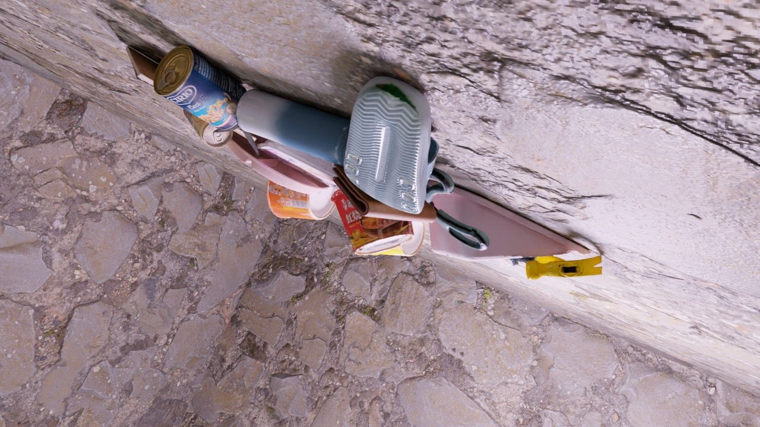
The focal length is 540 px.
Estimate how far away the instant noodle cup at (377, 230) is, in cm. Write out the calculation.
Edge pixels: (332, 199), (423, 237)
Real size ~ 17.3 cm
Size in pixels = sqrt((423 - 332)**2 + (237 - 199)**2) = 99 px
Distance = focal length * real size / size in pixels = 540 * 17.3 / 99 = 94.4 cm
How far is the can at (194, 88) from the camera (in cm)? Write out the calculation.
Edge pixels: (154, 73), (237, 124)
Real size ~ 13.7 cm
Size in pixels = sqrt((237 - 154)**2 + (124 - 73)**2) = 97 px
Distance = focal length * real size / size in pixels = 540 * 13.7 / 97 = 76.3 cm
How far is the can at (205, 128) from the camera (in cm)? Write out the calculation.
Edge pixels: (184, 114), (232, 136)
Real size ~ 9.8 cm
Size in pixels = sqrt((232 - 184)**2 + (136 - 114)**2) = 53 px
Distance = focal length * real size / size in pixels = 540 * 9.8 / 53 = 99.8 cm
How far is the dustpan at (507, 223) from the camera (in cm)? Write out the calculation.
Edge pixels: (434, 197), (589, 253)
Real size ~ 28.3 cm
Size in pixels = sqrt((589 - 434)**2 + (253 - 197)**2) = 165 px
Distance = focal length * real size / size in pixels = 540 * 28.3 / 165 = 92.6 cm
